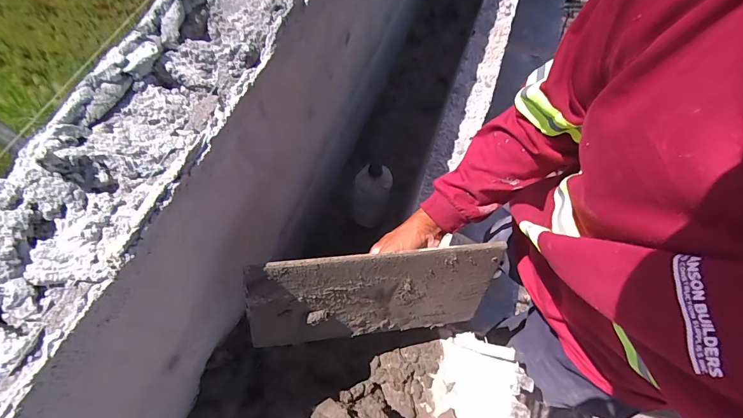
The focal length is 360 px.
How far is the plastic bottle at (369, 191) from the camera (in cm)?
86.9
